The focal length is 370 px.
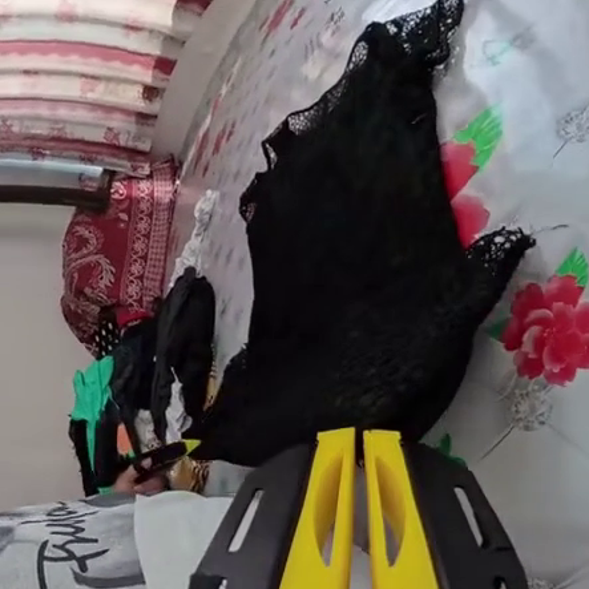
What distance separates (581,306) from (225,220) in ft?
3.571

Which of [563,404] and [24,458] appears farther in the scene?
[24,458]

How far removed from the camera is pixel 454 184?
1.260 ft

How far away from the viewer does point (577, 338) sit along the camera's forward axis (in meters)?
0.225

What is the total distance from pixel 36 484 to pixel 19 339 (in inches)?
39.75

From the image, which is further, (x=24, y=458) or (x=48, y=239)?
(x=48, y=239)

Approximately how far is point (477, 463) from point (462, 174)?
291 millimetres

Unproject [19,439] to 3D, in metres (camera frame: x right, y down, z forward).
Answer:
(-1.939, 0.785, 2.105)

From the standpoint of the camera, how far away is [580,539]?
166 mm

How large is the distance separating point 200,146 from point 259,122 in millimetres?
1051

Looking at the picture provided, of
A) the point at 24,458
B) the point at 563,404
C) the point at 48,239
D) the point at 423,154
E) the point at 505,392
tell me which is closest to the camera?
the point at 563,404

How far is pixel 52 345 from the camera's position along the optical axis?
7.996 ft

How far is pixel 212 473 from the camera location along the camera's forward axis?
870 millimetres

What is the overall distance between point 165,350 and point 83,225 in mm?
1624

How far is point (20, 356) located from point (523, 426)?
2965mm

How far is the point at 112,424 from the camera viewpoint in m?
1.205

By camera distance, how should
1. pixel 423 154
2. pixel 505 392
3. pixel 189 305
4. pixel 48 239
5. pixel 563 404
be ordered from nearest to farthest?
pixel 563 404 → pixel 505 392 → pixel 423 154 → pixel 189 305 → pixel 48 239

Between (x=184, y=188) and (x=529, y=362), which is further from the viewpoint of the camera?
(x=184, y=188)

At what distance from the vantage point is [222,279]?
108.1cm

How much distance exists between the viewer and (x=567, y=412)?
213 mm

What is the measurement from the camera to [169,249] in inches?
90.68

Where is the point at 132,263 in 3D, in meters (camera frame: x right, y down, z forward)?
(-0.989, -0.239, 2.296)

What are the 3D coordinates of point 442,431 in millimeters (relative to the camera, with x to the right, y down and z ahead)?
(136, 119, 309)
